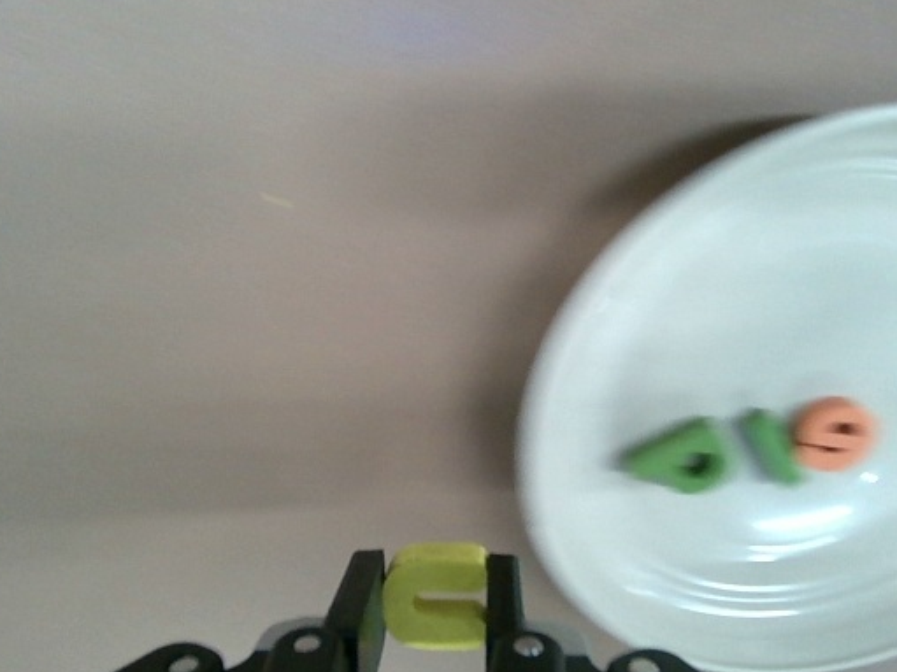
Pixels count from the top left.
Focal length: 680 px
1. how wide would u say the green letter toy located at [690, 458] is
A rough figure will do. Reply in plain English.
Around 1 inch across.
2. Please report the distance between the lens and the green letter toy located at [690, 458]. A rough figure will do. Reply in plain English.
Somewhere near 9 inches.
